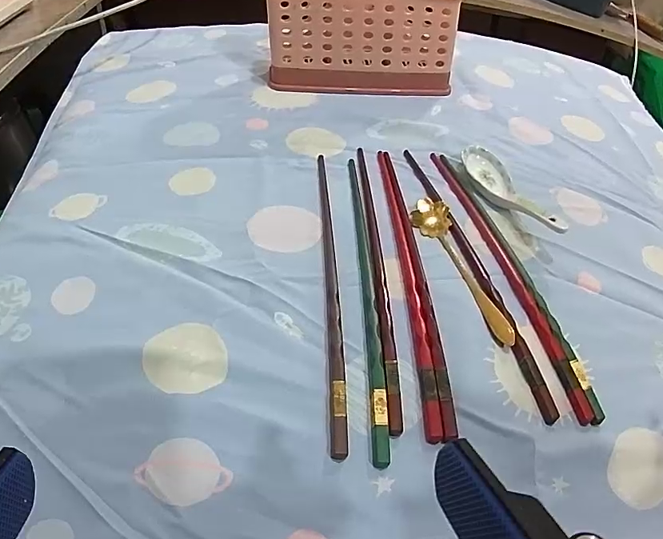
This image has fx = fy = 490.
Question: Work out how far the surface at [171, 465] is from the camera's viewpoint.
Answer: The camera depth at the surface at [171, 465] is 0.205 m.

Question: Work out how far the surface at [276, 353] is from the camera's viewpoint.
Answer: The camera depth at the surface at [276, 353] is 0.254 m.

Question: Work out how far the surface at [382, 387] is from the camera's viewpoint.
Answer: The camera depth at the surface at [382, 387] is 0.241 m.

